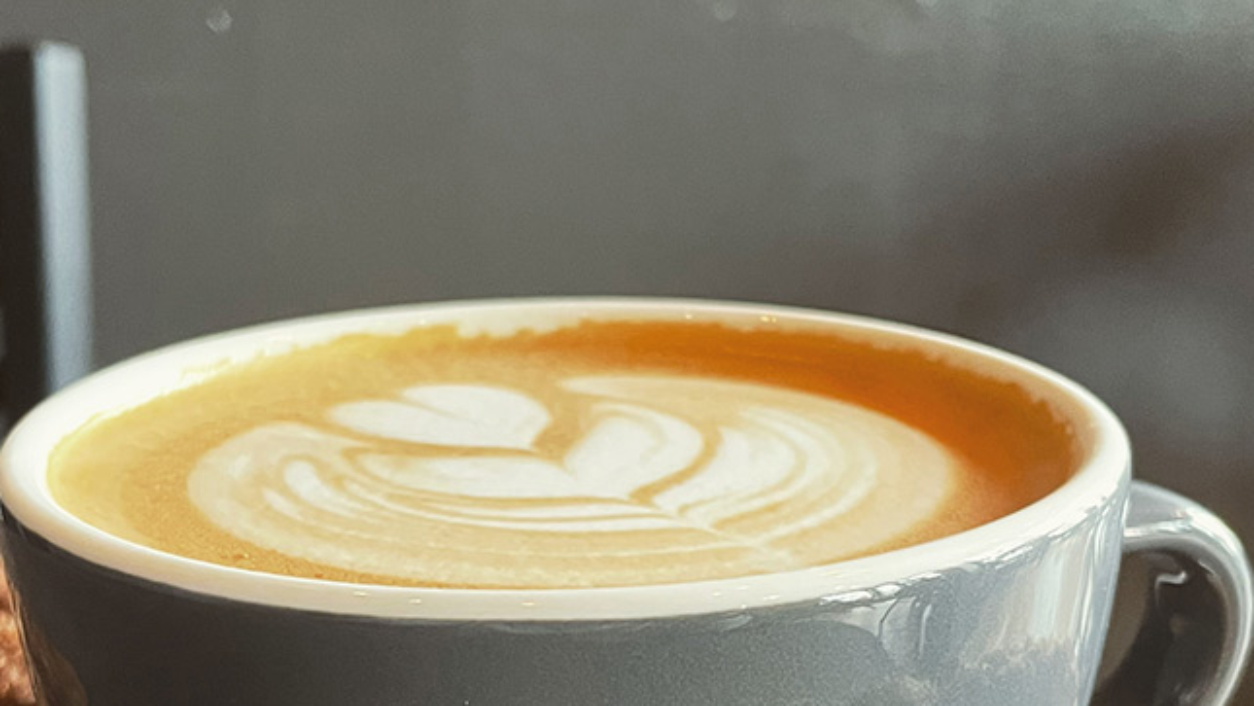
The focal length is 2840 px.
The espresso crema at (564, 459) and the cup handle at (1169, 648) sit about 7 cm from each other.
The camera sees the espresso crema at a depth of 32 cm.
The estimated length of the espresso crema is 11 cm.
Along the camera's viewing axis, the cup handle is 33 cm out.
